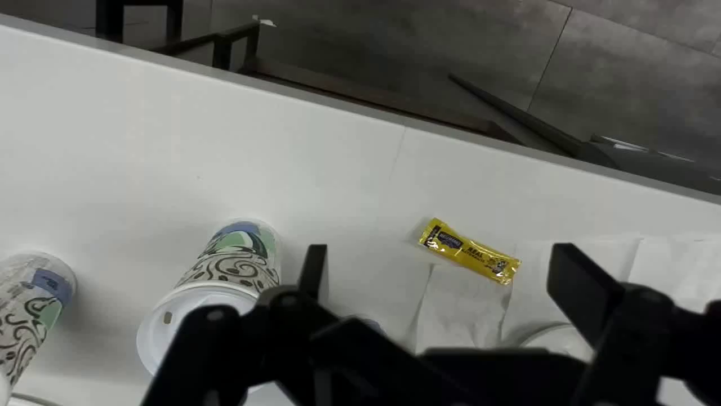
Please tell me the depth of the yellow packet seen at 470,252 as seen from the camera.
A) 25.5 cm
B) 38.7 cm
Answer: B
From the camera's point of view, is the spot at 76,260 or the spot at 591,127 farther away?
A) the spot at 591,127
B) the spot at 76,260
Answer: A
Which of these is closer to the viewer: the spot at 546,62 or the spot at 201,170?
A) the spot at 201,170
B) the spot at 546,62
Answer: A
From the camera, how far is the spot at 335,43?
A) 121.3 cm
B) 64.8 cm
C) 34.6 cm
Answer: A
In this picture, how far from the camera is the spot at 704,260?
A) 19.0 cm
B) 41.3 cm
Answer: B
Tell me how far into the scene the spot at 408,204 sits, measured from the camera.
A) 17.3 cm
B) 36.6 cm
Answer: B
